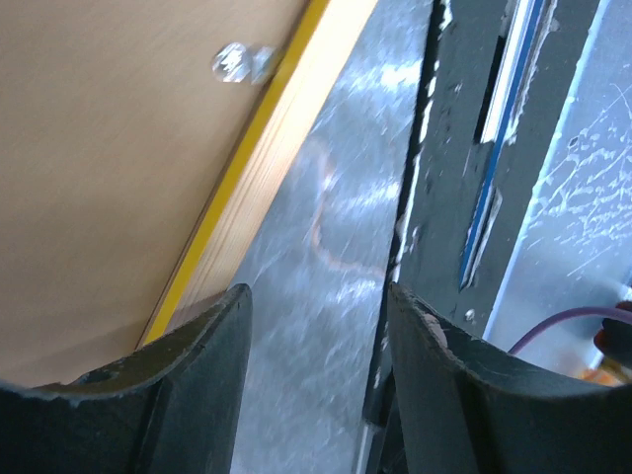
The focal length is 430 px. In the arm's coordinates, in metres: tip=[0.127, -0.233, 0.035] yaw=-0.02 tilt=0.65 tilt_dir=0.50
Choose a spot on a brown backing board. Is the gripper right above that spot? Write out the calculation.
Brown backing board: at (71, 118)
Where the gripper would land: (275, 250)
Gap right in the picture ≈ -0.056 m
Gap up in the picture ≈ 0.065 m
Picture right, in the arm's axes = (cos(yaw), sin(yaw)) = (cos(-0.02), sin(-0.02)) = (1.000, -0.020)
Picture up, in the arm's axes = (-sin(yaw), cos(yaw)) = (0.020, 1.000)
Move = gap right × picture right + gap up × picture up = -0.056 × (1.000, -0.020) + 0.065 × (0.020, 1.000) = (-0.055, 0.066) m
Target = tip + move = (0.127, -0.233) + (-0.055, 0.066) = (0.072, -0.167) m
Length of the move = √((-0.055)² + 0.066²) = 0.086 m
Lined up (within 0.02 m)? 0.086 ≥ 0.02, so no
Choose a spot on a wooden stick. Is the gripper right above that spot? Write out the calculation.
Wooden stick: at (333, 24)
Where the gripper would land: (275, 250)
Gap right in the picture ≈ 0.021 m
Gap up in the picture ≈ 0.081 m
Picture right, in the arm's axes = (cos(yaw), sin(yaw)) = (cos(-0.02), sin(-0.02)) = (1.000, -0.020)
Picture up, in the arm's axes = (-sin(yaw), cos(yaw)) = (0.020, 1.000)
Move = gap right × picture right + gap up × picture up = 0.021 × (1.000, -0.020) + 0.081 × (0.020, 1.000) = (0.023, 0.081) m
Target = tip + move = (0.127, -0.233) + (0.023, 0.081) = (0.150, -0.152) m
Length of the move = √(0.023² + 0.081²) = 0.084 m
Lined up (within 0.02 m)? 0.084 ≥ 0.02, so no
